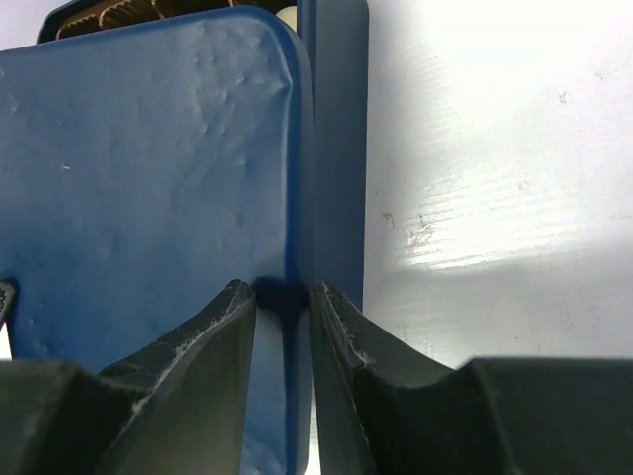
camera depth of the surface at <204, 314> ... 107 millimetres.
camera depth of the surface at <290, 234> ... 146 millimetres.
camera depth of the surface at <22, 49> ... 184 millimetres.
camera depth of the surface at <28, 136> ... 190 millimetres.
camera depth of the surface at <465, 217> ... 181 millimetres.
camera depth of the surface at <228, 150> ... 149 millimetres.
